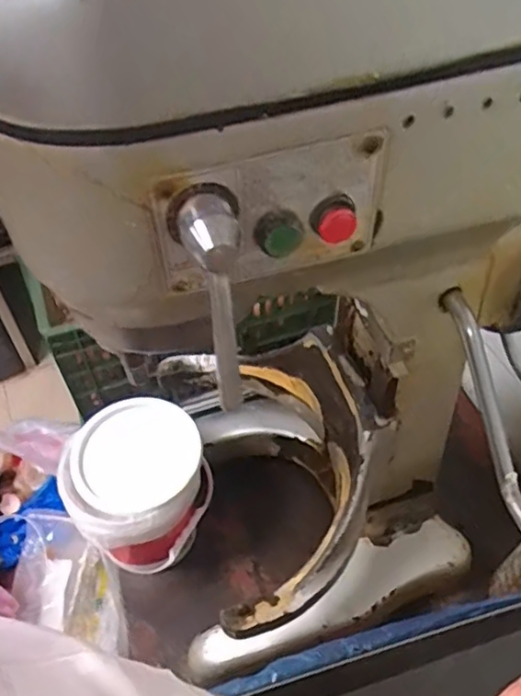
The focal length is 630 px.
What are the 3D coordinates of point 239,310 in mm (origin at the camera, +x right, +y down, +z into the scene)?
(-16, -27, 475)

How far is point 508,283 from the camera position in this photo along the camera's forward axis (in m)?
0.604

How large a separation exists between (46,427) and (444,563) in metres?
0.814

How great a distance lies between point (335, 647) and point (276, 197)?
1.140 ft

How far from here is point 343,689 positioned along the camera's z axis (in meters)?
0.477

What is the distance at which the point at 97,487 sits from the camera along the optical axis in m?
0.784

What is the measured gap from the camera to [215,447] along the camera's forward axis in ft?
3.208

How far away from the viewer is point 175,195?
0.366 metres

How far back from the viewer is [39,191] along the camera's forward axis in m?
0.354

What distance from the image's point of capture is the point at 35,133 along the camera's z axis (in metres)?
0.336

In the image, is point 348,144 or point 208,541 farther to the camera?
point 208,541

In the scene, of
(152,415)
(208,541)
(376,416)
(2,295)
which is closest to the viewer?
(376,416)

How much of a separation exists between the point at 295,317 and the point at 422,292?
44.1cm

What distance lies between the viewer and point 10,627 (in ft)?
0.888

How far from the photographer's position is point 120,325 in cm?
45.5

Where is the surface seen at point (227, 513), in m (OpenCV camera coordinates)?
(-0.054, 0.268, 0.991)

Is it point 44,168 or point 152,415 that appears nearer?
point 44,168

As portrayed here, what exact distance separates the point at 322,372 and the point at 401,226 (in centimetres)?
37.1

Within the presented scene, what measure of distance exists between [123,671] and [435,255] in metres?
0.392

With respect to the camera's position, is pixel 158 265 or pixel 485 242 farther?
pixel 485 242

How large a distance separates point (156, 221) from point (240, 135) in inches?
2.66

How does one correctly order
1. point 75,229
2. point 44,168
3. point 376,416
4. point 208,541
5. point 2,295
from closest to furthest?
point 44,168
point 75,229
point 376,416
point 208,541
point 2,295

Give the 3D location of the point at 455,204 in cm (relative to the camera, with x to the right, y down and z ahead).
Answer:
(12.7, -9.3, 43.7)
